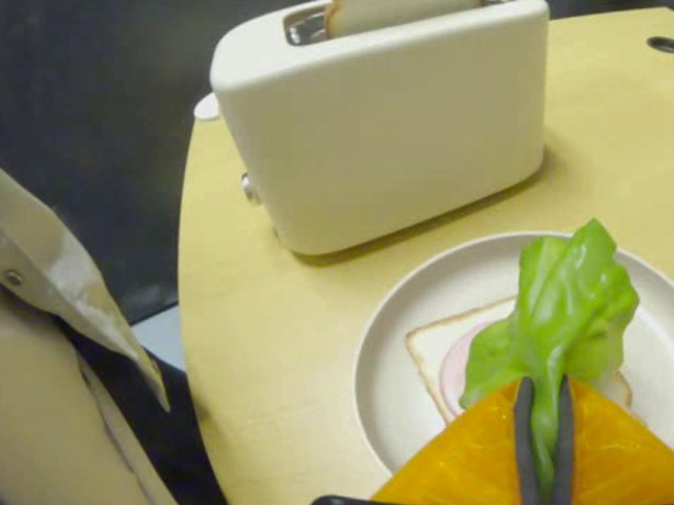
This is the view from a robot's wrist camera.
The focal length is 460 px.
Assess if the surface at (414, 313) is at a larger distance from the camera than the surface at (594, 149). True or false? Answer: false
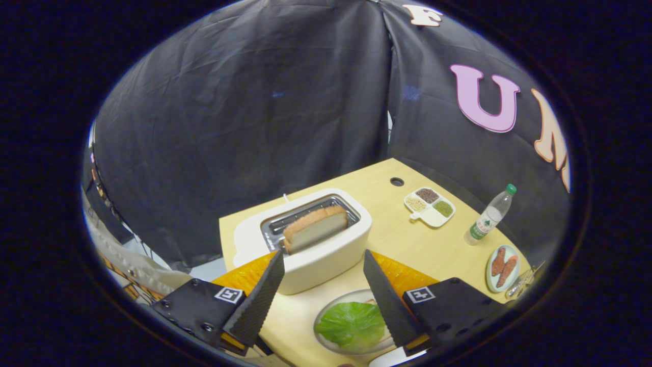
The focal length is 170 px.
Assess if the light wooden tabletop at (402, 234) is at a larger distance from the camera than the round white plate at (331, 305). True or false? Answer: true
